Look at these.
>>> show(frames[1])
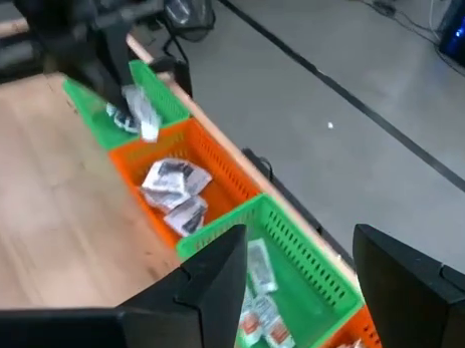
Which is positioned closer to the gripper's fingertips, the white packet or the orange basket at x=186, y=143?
white packet
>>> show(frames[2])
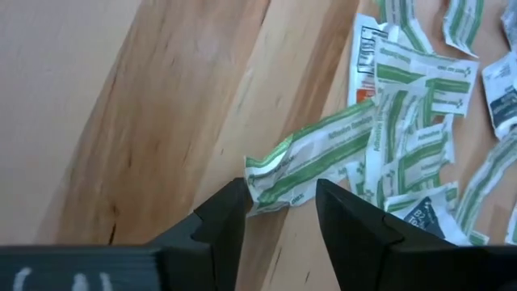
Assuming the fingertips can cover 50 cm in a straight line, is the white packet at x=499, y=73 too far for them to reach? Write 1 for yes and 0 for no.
0
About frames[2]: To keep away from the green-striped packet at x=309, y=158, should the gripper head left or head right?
left
